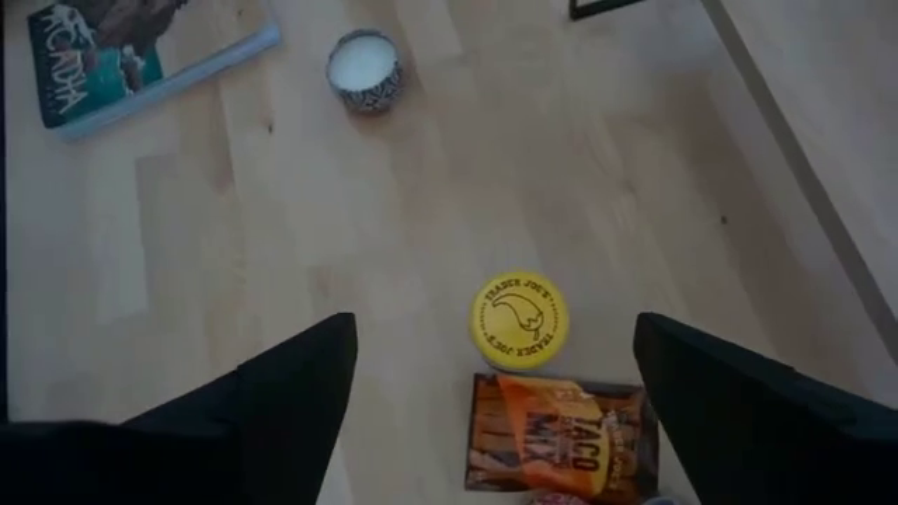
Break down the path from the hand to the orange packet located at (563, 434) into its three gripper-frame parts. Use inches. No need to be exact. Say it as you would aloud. Right two inches / down six inches / forward five inches
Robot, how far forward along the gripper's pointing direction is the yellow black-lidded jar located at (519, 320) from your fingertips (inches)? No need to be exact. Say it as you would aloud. Four inches
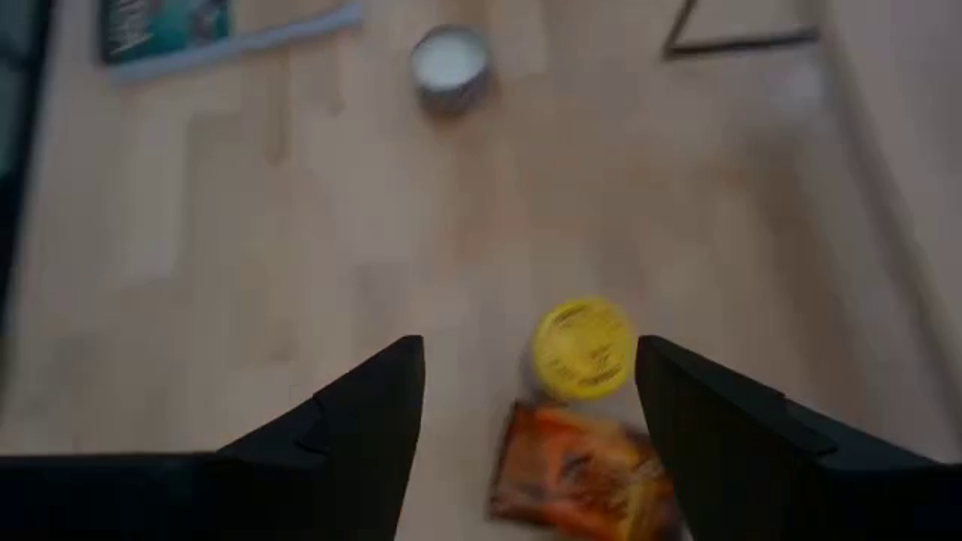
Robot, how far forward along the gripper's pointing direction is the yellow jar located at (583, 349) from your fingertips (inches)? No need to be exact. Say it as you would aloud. Four inches
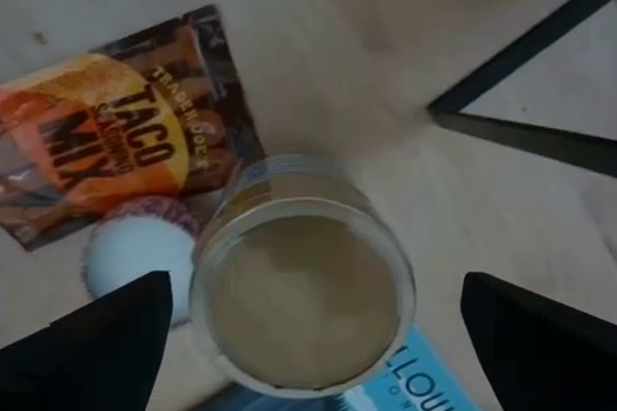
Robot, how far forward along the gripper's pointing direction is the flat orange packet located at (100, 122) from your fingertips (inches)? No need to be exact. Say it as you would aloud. Four inches
